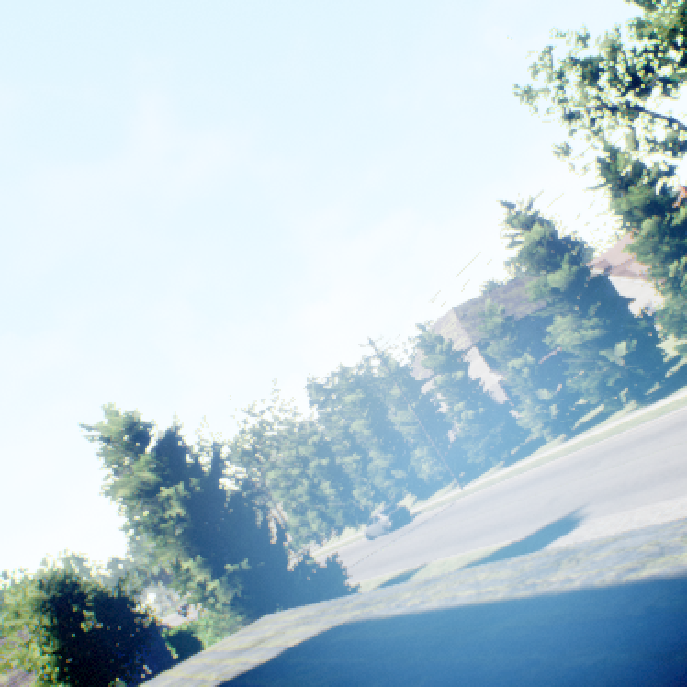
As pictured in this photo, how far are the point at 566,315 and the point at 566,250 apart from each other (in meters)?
3.18

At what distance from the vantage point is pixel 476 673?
2400 mm

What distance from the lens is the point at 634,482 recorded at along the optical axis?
52.6 ft

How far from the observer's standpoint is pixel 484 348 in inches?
1767

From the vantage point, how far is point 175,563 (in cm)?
1764

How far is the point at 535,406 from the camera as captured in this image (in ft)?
106

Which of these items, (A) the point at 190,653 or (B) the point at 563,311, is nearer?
(B) the point at 563,311

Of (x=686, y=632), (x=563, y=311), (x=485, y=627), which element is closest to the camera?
(x=686, y=632)

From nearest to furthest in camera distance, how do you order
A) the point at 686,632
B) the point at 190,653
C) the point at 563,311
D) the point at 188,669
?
the point at 686,632 → the point at 188,669 → the point at 563,311 → the point at 190,653

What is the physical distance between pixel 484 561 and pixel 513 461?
19456mm

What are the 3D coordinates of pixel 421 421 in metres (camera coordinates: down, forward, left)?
(5.22, 38.22, -5.22)

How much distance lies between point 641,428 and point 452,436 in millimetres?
28479

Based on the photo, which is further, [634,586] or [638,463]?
[638,463]

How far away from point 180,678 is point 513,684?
6344 millimetres

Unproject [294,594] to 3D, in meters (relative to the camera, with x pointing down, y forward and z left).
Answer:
(7.24, 16.53, 1.38)

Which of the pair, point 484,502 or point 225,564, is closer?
point 225,564

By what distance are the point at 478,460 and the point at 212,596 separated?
2281 cm

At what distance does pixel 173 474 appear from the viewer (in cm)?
1788

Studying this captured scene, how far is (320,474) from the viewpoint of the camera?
56111 millimetres

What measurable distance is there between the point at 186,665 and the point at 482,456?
98.2 ft

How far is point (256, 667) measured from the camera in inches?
210

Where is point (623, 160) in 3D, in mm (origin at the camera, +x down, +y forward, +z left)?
(-7719, 24667, -11936)

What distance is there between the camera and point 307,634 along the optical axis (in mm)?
6140
